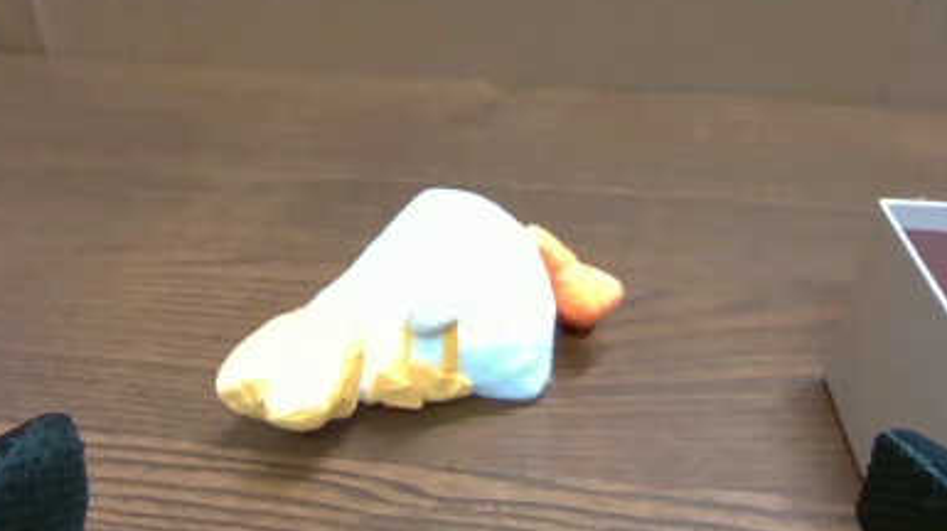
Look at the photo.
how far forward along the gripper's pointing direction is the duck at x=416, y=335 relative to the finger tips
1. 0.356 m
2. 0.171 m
2
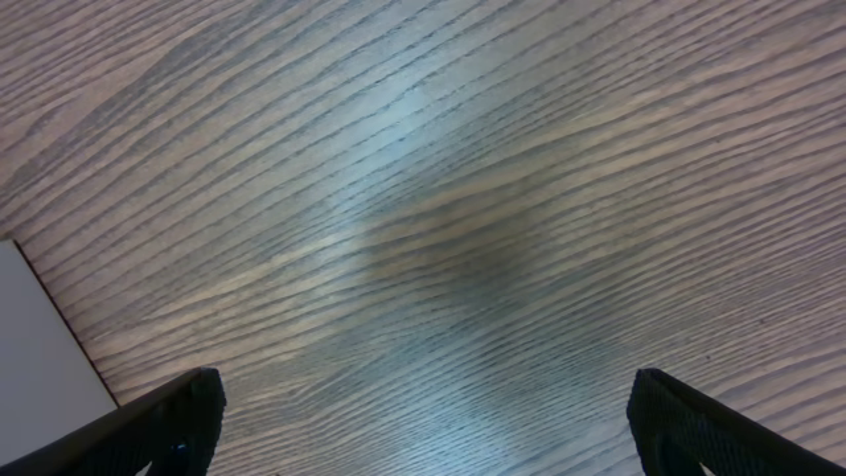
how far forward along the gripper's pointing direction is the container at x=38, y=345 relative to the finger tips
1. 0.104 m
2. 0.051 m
1
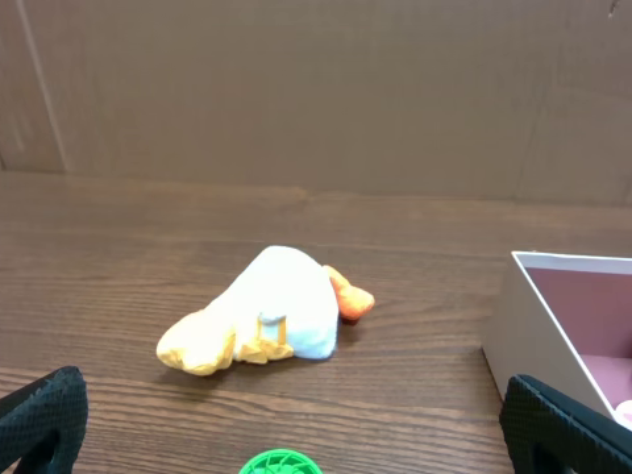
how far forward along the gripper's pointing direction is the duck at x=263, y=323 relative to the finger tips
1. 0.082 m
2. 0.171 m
2
